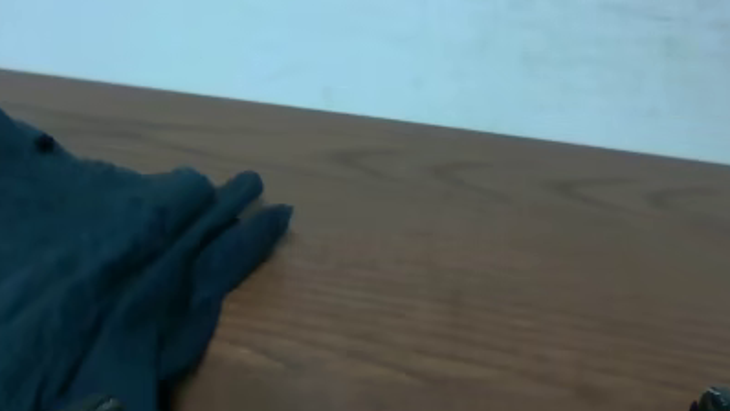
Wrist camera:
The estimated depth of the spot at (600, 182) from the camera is 54 cm.
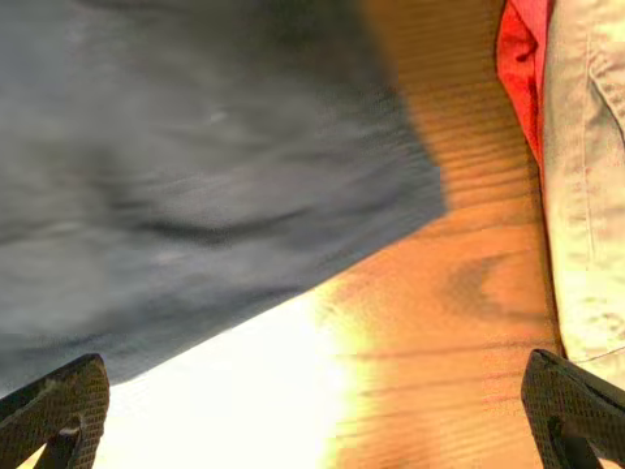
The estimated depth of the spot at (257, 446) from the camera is 25 cm.
